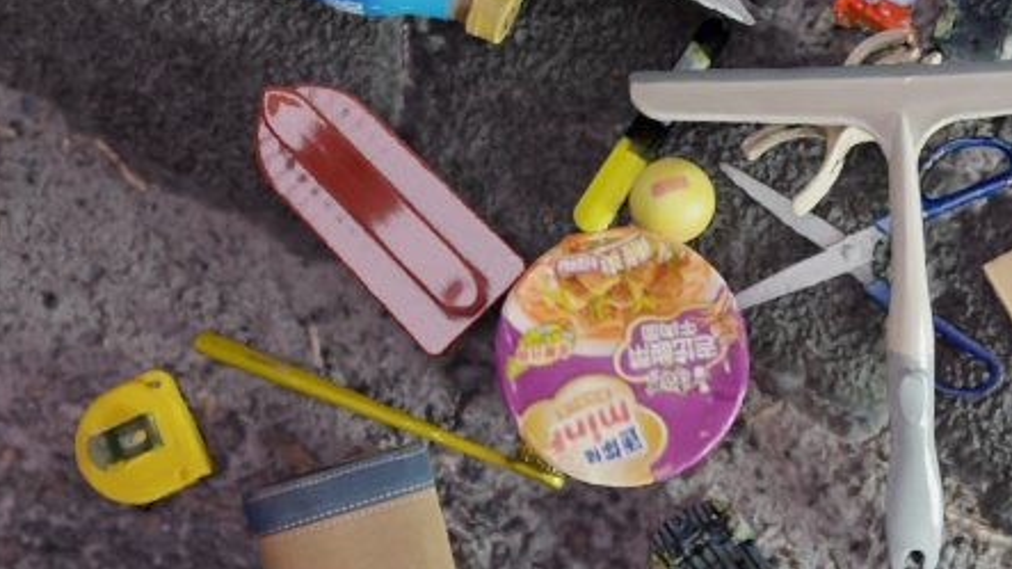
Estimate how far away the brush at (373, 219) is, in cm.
97.6
